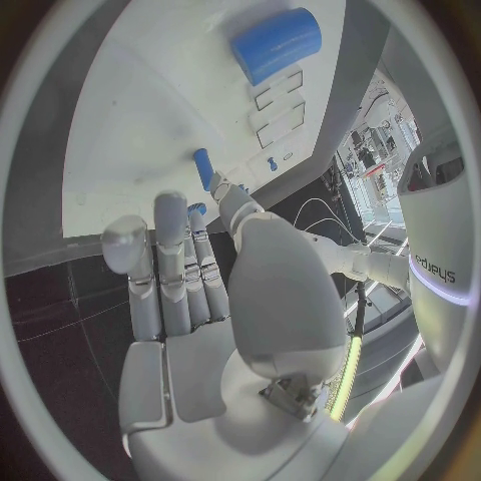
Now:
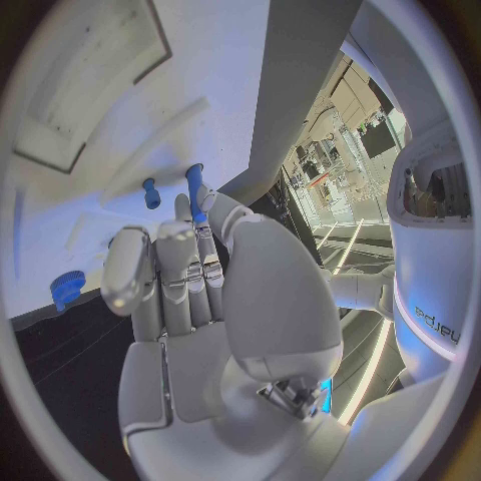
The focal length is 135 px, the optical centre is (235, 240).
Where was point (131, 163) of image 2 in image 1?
[266, 149]
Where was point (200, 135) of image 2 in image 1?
[293, 140]
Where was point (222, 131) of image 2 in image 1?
[302, 138]
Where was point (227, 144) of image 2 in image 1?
[302, 143]
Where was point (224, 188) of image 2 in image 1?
[294, 168]
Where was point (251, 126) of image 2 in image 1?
[315, 134]
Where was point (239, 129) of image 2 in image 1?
[309, 136]
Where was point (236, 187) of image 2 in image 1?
[301, 168]
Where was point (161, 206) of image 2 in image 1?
[264, 173]
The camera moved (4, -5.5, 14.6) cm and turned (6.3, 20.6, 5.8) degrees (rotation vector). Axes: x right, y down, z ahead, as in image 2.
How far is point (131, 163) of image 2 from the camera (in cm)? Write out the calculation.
Same point in image 1: (266, 149)
Lens distortion: too large to triangulate
Estimated depth ≈ 7.8 cm
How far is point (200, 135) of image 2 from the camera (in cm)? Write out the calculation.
Same point in image 1: (293, 140)
Lens distortion: too large to triangulate
Estimated depth ≈ 10.5 cm
